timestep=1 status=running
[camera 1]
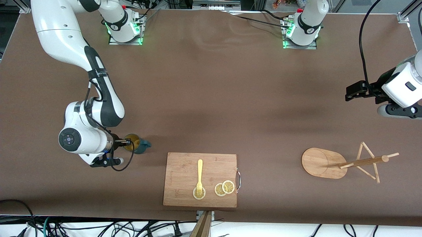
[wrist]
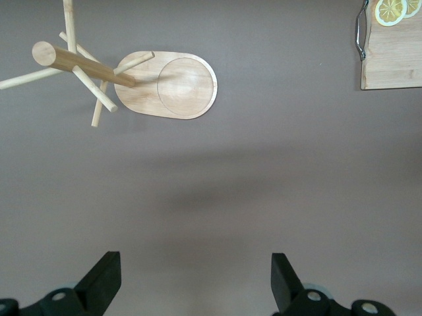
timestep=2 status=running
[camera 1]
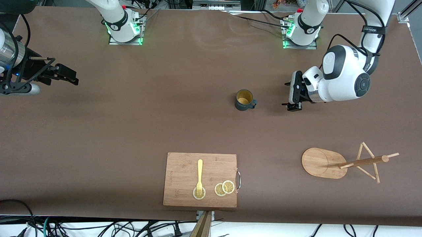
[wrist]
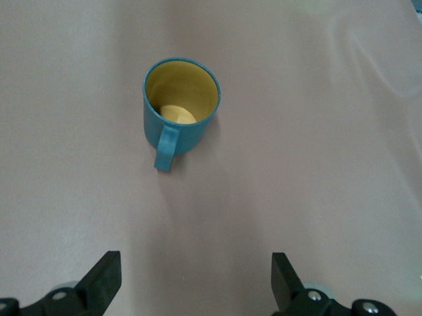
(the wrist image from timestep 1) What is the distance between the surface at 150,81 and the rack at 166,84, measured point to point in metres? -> 0.032 m
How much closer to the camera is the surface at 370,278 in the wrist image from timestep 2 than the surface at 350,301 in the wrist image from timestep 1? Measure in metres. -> 0.313 m
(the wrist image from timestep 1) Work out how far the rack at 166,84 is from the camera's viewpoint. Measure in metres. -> 0.535 m
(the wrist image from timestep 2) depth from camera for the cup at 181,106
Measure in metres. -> 0.340 m
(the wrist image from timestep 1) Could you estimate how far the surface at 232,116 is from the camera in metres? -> 0.558 m
